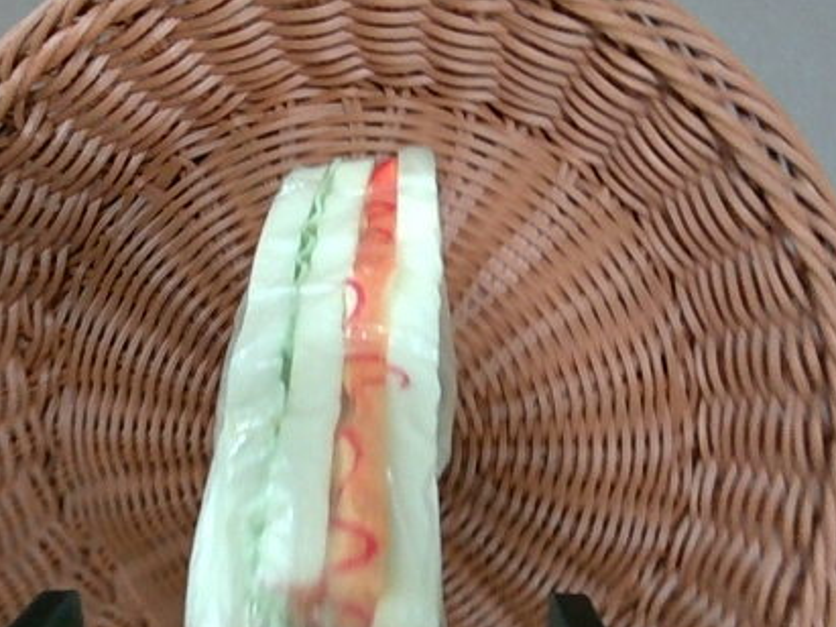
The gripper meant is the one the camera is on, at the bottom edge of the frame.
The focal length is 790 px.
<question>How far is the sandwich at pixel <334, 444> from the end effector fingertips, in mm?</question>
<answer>33 millimeters</answer>
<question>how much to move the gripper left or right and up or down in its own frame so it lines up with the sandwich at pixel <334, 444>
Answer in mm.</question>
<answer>Right by 3 millimeters; up by 32 millimeters</answer>
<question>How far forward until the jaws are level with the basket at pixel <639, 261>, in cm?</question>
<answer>9.7 centimeters</answer>
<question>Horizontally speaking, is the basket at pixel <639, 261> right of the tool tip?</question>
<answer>Yes</answer>
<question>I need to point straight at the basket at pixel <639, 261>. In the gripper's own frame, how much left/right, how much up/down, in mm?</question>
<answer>Right by 95 millimeters; up by 66 millimeters</answer>
